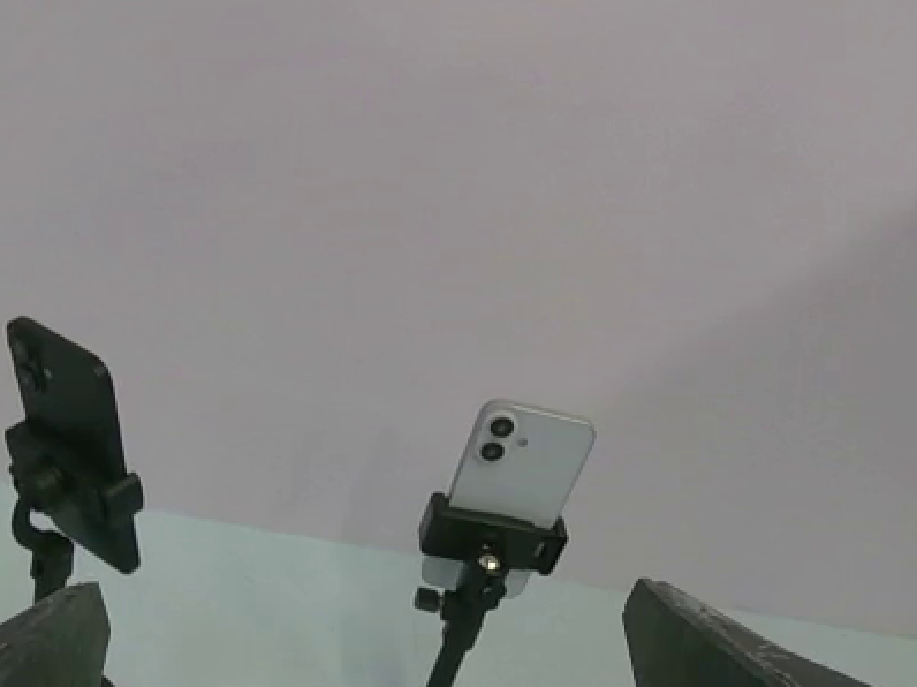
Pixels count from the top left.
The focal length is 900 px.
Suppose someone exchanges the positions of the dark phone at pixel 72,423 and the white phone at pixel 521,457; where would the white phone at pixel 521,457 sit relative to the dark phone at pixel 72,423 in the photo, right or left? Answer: left
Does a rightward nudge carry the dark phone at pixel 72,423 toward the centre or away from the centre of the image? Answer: toward the centre
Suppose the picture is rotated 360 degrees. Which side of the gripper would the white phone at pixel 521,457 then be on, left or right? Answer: right
